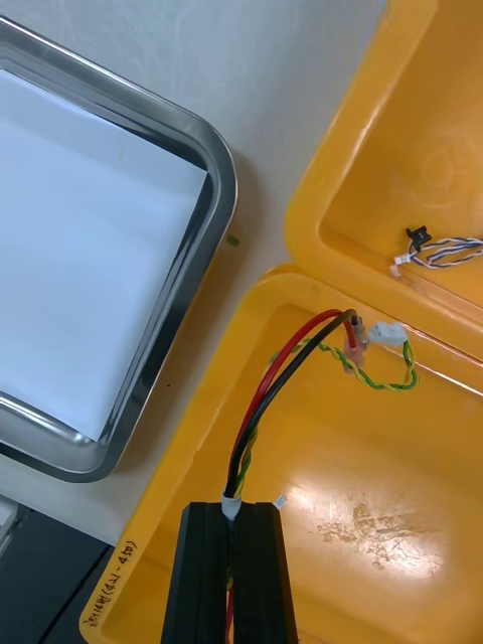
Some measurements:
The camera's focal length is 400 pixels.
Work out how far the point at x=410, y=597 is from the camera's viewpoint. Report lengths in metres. 0.317 metres
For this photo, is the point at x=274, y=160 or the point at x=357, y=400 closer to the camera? the point at x=274, y=160
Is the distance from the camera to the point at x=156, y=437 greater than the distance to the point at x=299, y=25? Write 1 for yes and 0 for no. 1
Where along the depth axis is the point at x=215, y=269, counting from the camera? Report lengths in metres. 0.252 metres
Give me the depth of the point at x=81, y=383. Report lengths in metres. 0.288 metres
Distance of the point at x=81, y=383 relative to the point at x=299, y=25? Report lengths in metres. 0.261 metres
